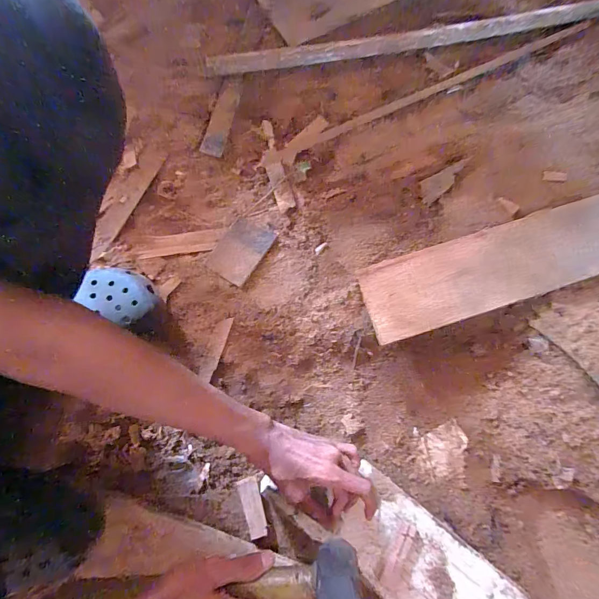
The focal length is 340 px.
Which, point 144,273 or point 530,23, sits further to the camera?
point 530,23

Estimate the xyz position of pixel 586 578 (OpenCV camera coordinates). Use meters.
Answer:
(0.401, 0.390, 0.486)

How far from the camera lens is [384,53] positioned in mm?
576

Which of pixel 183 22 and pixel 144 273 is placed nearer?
pixel 144 273

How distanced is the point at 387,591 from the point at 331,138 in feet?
2.089

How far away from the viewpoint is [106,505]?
456mm

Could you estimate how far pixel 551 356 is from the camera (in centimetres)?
50.9

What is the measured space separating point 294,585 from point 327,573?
0.115ft

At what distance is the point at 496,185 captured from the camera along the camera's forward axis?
549 mm

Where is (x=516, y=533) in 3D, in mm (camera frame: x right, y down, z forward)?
(310, 334, 497)

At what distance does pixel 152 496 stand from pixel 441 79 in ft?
2.576

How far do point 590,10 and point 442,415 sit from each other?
0.768 metres

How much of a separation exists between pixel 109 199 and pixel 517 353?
687mm

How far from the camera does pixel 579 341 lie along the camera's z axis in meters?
0.493

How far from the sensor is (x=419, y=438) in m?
0.516

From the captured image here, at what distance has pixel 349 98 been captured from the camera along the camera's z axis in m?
0.567

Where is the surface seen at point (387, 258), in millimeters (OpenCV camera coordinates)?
(134, -62, 522)

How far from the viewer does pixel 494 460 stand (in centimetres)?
50.5

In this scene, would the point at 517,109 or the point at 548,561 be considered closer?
the point at 548,561

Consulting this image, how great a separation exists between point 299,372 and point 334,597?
264mm

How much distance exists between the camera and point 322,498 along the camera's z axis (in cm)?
40.0
